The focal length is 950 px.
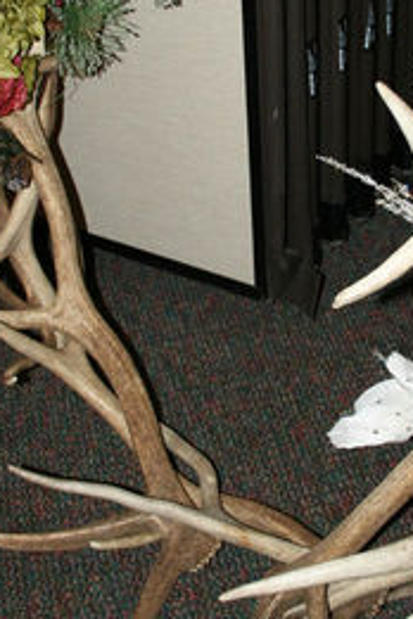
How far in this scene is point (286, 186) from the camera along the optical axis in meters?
2.39

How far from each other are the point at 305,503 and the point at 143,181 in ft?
3.30

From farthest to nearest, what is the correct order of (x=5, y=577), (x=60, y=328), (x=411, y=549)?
1. (x=5, y=577)
2. (x=60, y=328)
3. (x=411, y=549)

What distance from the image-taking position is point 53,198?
147 cm

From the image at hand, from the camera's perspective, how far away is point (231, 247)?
2526 millimetres

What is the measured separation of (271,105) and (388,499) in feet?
3.87

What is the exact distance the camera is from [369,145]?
106 inches

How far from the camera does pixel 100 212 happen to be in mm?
2733

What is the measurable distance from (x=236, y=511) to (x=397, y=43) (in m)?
1.55

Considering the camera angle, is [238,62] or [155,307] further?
[155,307]

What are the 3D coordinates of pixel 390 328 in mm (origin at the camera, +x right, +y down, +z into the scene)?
(469, 47, 2419)

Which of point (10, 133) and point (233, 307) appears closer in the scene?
point (10, 133)

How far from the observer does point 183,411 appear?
2.25 metres

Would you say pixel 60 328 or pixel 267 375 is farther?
pixel 267 375

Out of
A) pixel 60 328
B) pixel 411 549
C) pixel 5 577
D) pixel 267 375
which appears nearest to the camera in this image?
pixel 411 549

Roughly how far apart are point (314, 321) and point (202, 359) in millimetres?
313

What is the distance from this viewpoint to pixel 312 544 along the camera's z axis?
5.31ft

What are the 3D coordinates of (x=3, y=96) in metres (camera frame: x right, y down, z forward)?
(-0.28, -0.30, 1.32)

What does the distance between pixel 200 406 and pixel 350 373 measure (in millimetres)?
367

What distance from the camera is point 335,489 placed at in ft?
6.68

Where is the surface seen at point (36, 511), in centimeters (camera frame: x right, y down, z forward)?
(-35, 41, 208)

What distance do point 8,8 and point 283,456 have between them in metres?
1.19

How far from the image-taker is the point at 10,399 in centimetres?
235
